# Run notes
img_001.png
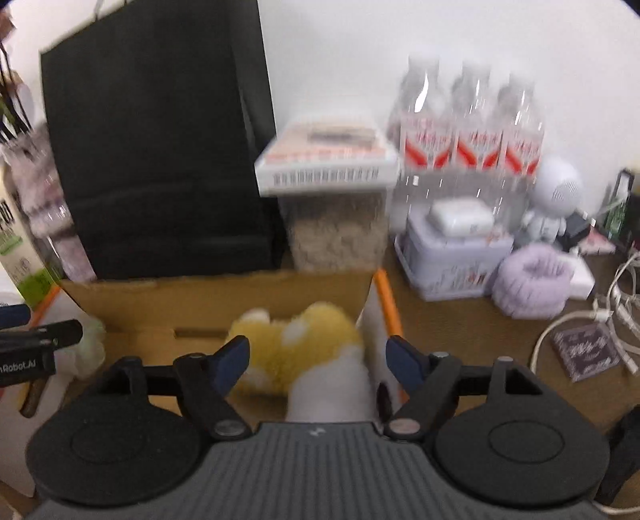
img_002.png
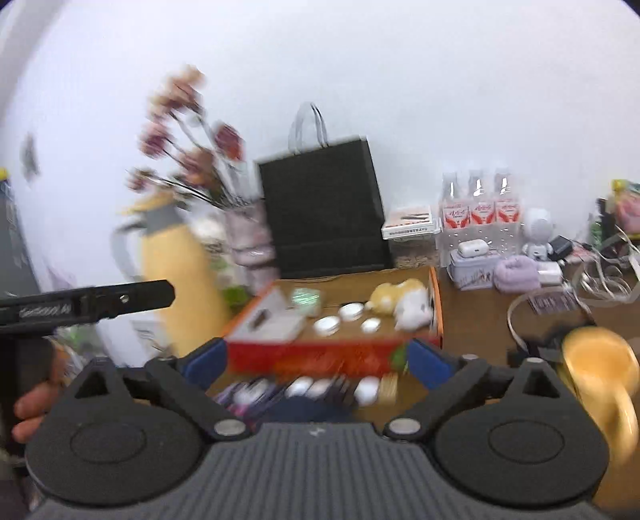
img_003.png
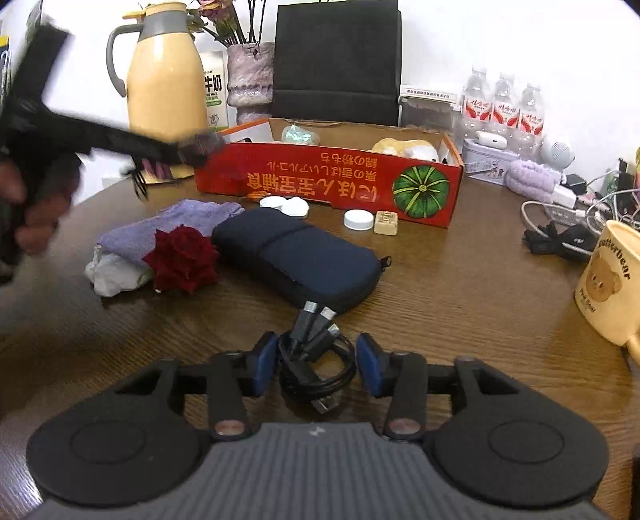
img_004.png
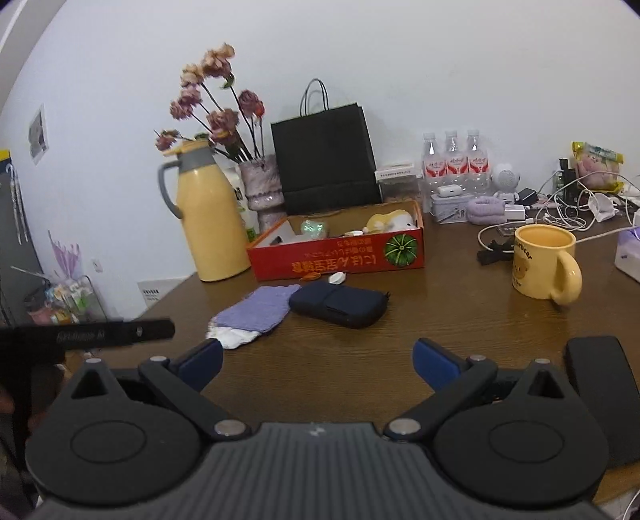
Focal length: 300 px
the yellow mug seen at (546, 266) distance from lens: 30 cm
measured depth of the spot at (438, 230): 64 cm
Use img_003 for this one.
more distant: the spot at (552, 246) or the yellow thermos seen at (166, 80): the yellow thermos seen at (166, 80)
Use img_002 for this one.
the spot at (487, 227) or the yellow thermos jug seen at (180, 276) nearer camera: the yellow thermos jug seen at (180, 276)
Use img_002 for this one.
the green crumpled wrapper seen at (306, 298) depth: 57 cm
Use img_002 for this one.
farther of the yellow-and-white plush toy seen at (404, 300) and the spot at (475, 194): the spot at (475, 194)
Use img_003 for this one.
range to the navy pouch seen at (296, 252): 20 cm
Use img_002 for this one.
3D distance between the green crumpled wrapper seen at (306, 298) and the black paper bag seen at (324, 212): 18 cm
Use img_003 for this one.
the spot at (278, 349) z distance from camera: 13 cm
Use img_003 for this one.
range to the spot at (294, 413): 13 cm
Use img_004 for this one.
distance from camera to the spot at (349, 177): 72 cm
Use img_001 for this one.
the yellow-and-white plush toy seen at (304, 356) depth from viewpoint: 18 cm
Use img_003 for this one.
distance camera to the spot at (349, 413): 13 cm
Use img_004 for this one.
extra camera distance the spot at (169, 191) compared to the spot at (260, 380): 71 cm
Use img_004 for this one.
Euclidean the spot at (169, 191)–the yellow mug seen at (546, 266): 117 cm
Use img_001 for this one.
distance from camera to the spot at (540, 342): 22 cm
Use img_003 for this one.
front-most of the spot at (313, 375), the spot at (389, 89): the spot at (313, 375)
